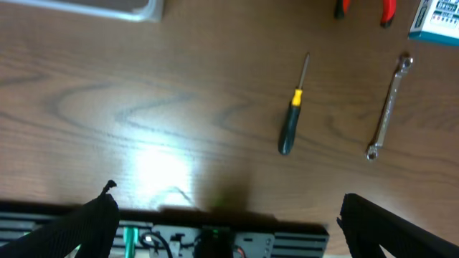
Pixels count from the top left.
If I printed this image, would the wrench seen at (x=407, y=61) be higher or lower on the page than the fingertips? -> higher
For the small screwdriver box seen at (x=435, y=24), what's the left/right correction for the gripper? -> right 28.0 cm
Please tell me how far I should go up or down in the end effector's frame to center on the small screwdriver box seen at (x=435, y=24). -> up 6.9 cm
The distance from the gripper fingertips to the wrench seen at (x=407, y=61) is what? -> 38.6 cm
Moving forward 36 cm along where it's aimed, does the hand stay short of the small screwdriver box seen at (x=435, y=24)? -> no
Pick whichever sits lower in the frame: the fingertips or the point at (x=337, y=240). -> the point at (x=337, y=240)
